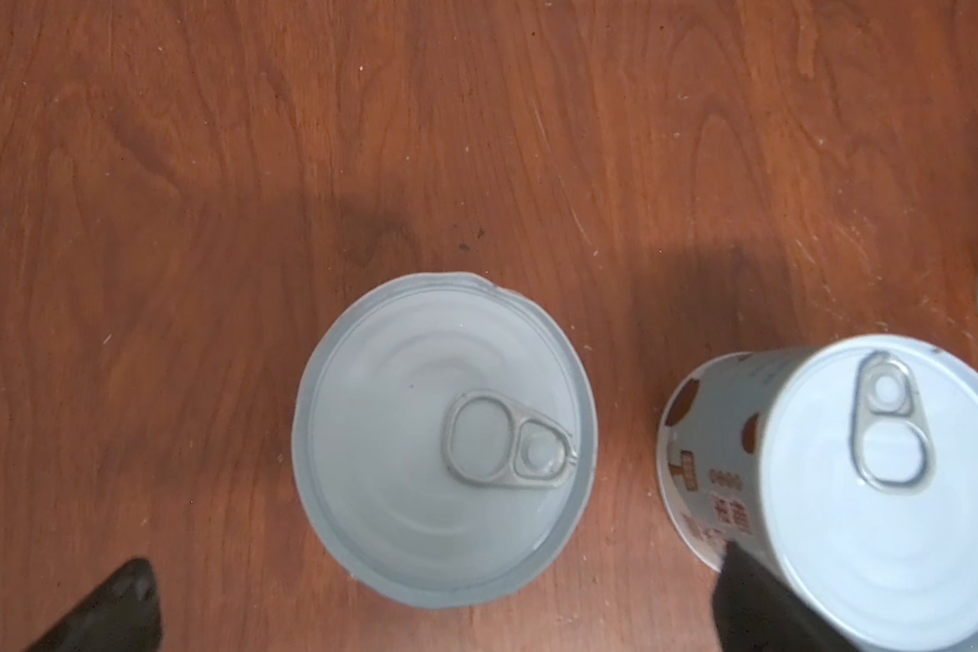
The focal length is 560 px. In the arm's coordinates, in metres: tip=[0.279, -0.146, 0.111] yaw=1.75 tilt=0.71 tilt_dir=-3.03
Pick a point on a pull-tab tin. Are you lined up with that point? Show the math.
Pull-tab tin: pixel (506, 446)
Going straight down, the gripper lands at: (422, 535)
Offset right in the picture ≈ 0.021 m
Offset up in the picture ≈ 0.020 m
Picture right, in the arm's axes = (cos(yaw), sin(yaw)) = (cos(1.75), sin(1.75)) = (-0.178, 0.984)
Picture up, in the arm's axes = (-sin(yaw), cos(yaw)) = (-0.984, -0.178)
Move = offset right · picture right + offset up · picture up = 0.021 · (-0.178, 0.984) + 0.020 · (-0.984, -0.178) = (-0.023, 0.017) m
New position = tip + move = (0.279, -0.146) + (-0.023, 0.017) = (0.256, -0.129) m
Length of the move = √((-0.023)² + 0.017²) = 0.029 m
Lined up (within 0.02 m)? 0.029 ≥ 0.02, so no
